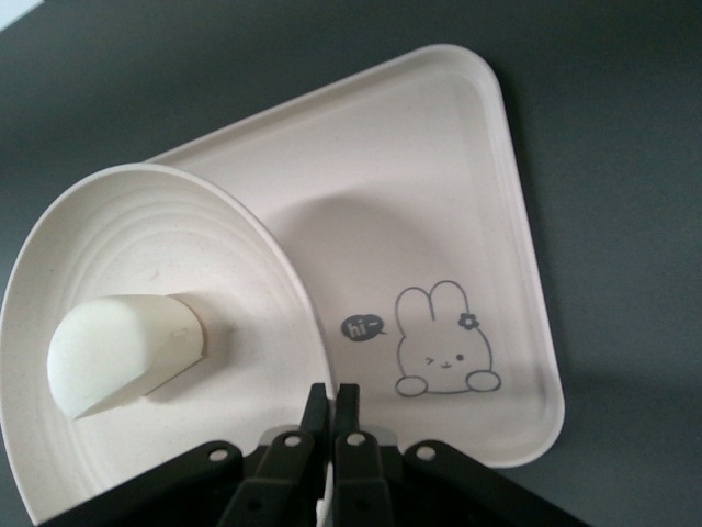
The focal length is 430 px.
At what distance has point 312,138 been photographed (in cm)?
25.6

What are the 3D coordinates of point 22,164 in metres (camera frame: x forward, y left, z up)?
(0.375, 0.296, 0.090)

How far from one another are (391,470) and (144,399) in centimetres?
13.8

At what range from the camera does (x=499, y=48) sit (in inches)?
8.48

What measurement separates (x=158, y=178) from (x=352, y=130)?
11.6 cm

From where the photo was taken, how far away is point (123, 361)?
15.8 cm

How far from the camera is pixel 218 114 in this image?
0.286 m

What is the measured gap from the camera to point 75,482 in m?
0.199

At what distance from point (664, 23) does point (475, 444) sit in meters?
0.219

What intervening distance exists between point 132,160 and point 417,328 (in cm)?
24.8

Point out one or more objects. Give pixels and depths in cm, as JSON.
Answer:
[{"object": "round cream plate", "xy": [144, 231], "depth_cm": 18.8}, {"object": "tray", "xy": [472, 198], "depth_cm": 21.9}, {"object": "bun", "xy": [121, 351], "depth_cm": 15.9}]

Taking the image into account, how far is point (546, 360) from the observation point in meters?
0.208

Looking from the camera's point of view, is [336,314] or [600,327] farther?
[336,314]

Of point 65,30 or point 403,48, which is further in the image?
point 65,30

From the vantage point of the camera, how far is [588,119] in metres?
0.201

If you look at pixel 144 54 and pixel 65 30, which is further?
pixel 65 30

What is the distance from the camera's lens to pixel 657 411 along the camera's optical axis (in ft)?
0.643

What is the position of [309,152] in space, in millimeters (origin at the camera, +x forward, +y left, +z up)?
(257, 27, 68)
